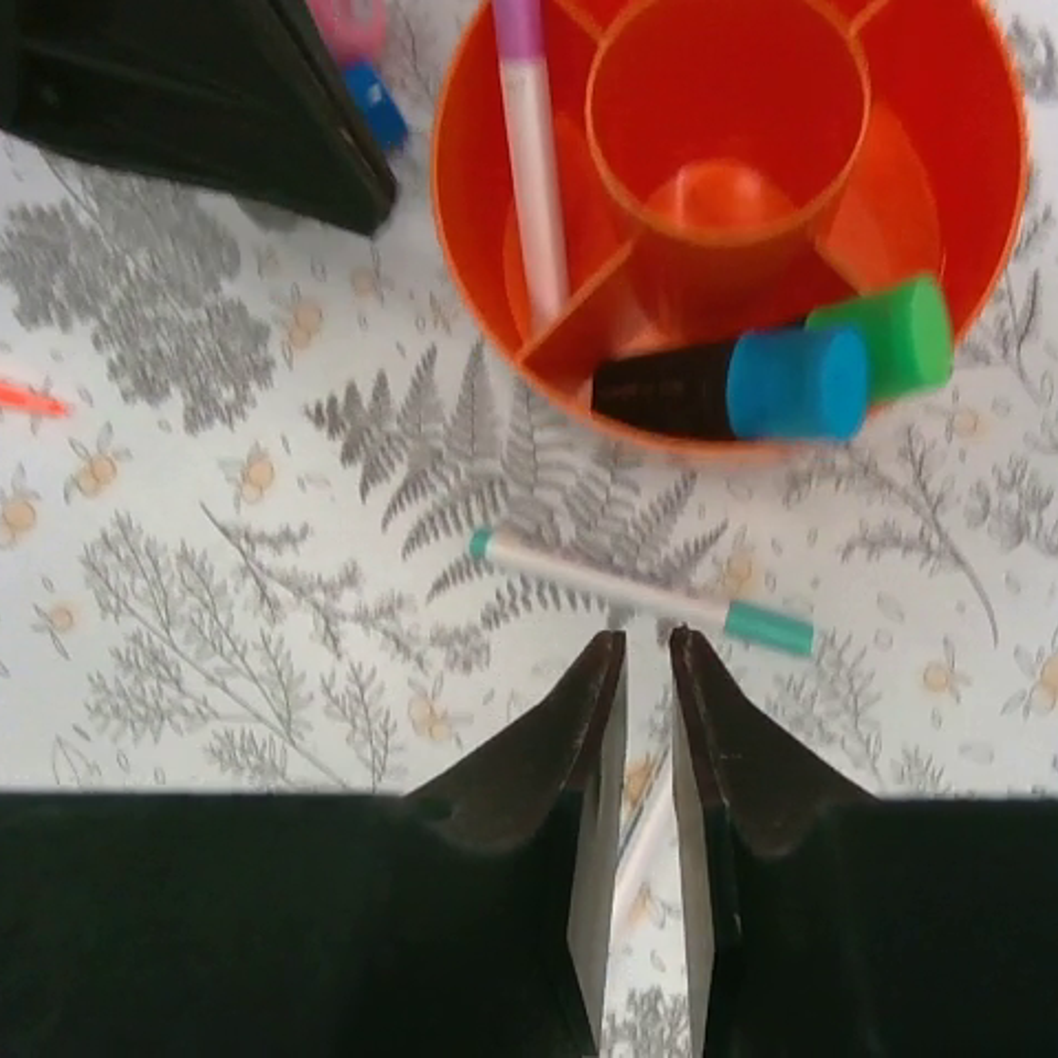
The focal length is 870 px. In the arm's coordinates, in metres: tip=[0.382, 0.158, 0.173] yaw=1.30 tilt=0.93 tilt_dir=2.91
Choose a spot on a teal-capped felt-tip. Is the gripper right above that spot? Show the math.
Teal-capped felt-tip: pixel (635, 587)
Spot straight below the gripper: (675, 618)
Gap right in the picture ≈ -0.013 m
Gap up in the picture ≈ 0.011 m
Picture right, in the arm's axes = (cos(yaw), sin(yaw)) = (cos(1.30), sin(1.30)) = (0.267, 0.964)
Picture up, in the arm's axes = (-sin(yaw), cos(yaw)) = (-0.964, 0.267)
Move = gap right * picture right + gap up * picture up = -0.013 * (0.267, 0.964) + 0.011 * (-0.964, 0.267) = (-0.014, -0.010) m
New position = tip + move = (0.382, 0.158) + (-0.014, -0.010) = (0.368, 0.148) m
Distance to move = sqrt((-0.014)^2 + (-0.010)^2) = 0.017 m
Lined up (within 0.02 m)? 0.017 < 0.02, so yes
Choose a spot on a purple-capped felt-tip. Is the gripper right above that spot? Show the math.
Purple-capped felt-tip: pixel (527, 155)
Spot straight below the gripper: (675, 618)
Gap right in the picture ≈ -0.036 m
Gap up in the picture ≈ 0.124 m
Picture right, in the arm's axes = (cos(yaw), sin(yaw)) = (cos(1.30), sin(1.30)) = (0.267, 0.964)
Picture up, in the arm's axes = (-sin(yaw), cos(yaw)) = (-0.964, 0.267)
Move = gap right * picture right + gap up * picture up = -0.036 * (0.267, 0.964) + 0.124 * (-0.964, 0.267) = (-0.129, -0.002) m
New position = tip + move = (0.382, 0.158) + (-0.129, -0.002) = (0.253, 0.156) m
Distance to move = sqrt((-0.129)^2 + (-0.002)^2) = 0.129 m
Lined up (within 0.02 m)? 0.129 >= 0.02, so no
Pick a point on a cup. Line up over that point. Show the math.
Cup: pixel (964, 245)
Spot straight below the gripper: (675, 618)
Gap right in the picture ≈ 0.080 m
Gap up in the picture ≈ 0.103 m
Picture right, in the arm's axes = (cos(yaw), sin(yaw)) = (cos(1.30), sin(1.30)) = (0.267, 0.964)
Picture up, in the arm's axes = (-sin(yaw), cos(yaw)) = (-0.964, 0.267)
Move = gap right * picture right + gap up * picture up = 0.080 * (0.267, 0.964) + 0.103 * (-0.964, 0.267) = (-0.078, 0.105) m
New position = tip + move = (0.382, 0.158) + (-0.078, 0.105) = (0.304, 0.263) m
Distance to move = sqrt((-0.078)^2 + 0.105^2) = 0.131 m
Lined up to begin with (within 0.02 m)? 0.131 >= 0.02, so no
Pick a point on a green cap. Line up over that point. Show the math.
Green cap: pixel (898, 331)
Spot straight below the gripper: (675, 618)
Gap right in the picture ≈ 0.052 m
Gap up in the picture ≈ 0.066 m
Picture right, in the arm's axes = (cos(yaw), sin(yaw)) = (cos(1.30), sin(1.30)) = (0.267, 0.964)
Picture up, in the arm's axes = (-sin(yaw), cos(yaw)) = (-0.964, 0.267)
Move = gap right * picture right + gap up * picture up = 0.052 * (0.267, 0.964) + 0.066 * (-0.964, 0.267) = (-0.050, 0.068) m
New position = tip + move = (0.382, 0.158) + (-0.050, 0.068) = (0.332, 0.226) m
Distance to move = sqrt((-0.050)^2 + 0.068^2) = 0.084 m
Lined up to begin with (within 0.02 m)? 0.084 >= 0.02, so no
